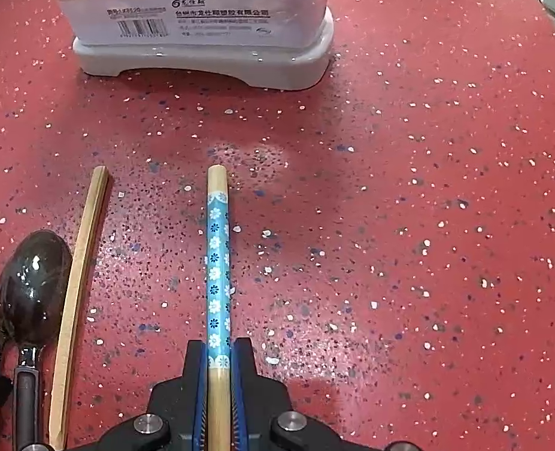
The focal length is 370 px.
Query: Using depth, how far is point <135, 125> from point <269, 27> in inches? Tell me briefly.
Result: Point <135, 125> and point <269, 27> sit about 3.3 in from each other.
Query: Roughly how far is the thin blue-patterned bamboo chopstick located at <217, 270> from point <404, 362> in the actual scene in inches? Use a full sentence.
Result: Measured in 3D, the distance from the thin blue-patterned bamboo chopstick located at <217, 270> to point <404, 362> is 3.1 in.
Query: How far does the camera sit from point <118, 429> in inches? Use a full sentence.
Result: In this image, the depth of point <118, 429> is roughly 2.6 in.
Query: Looking at this photo, what's the depth of point <135, 125> in inches? Tell me briefly.
Result: The depth of point <135, 125> is 6.9 in.
Query: In this image, is the thin blue-patterned bamboo chopstick located at <217, 270> over 3 in away from the camera?
Result: Yes
Query: Let me know the depth of point <475, 386>. (in inches) Tell me briefly.
Result: Along the camera's viewing axis, point <475, 386> is 4.7 in out.
